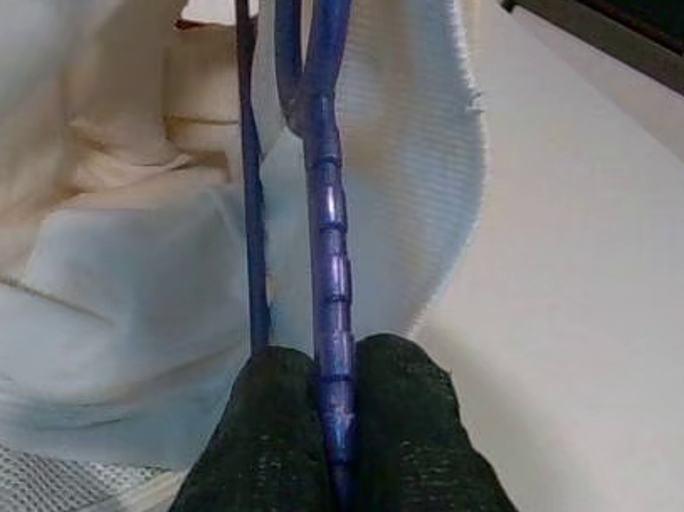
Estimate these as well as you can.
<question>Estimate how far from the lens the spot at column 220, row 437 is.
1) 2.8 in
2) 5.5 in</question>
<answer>1) 2.8 in</answer>
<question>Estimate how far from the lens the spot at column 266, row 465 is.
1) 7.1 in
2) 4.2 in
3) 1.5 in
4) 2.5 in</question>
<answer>4) 2.5 in</answer>
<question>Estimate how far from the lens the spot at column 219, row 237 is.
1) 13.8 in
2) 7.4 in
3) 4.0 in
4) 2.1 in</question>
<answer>2) 7.4 in</answer>
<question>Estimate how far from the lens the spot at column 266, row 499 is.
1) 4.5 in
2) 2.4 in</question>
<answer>2) 2.4 in</answer>
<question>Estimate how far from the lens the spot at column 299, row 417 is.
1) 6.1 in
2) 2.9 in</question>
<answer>2) 2.9 in</answer>
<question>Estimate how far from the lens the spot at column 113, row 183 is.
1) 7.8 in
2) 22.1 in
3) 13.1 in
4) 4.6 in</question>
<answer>1) 7.8 in</answer>
